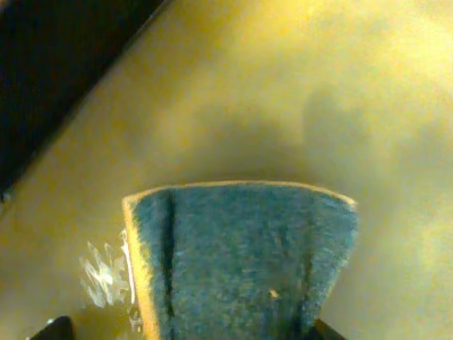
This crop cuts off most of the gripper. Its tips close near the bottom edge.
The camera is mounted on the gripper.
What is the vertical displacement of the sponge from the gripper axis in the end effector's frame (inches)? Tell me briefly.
Looks like 1.1 inches up.

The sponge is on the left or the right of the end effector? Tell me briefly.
Right, as far as I can tell.

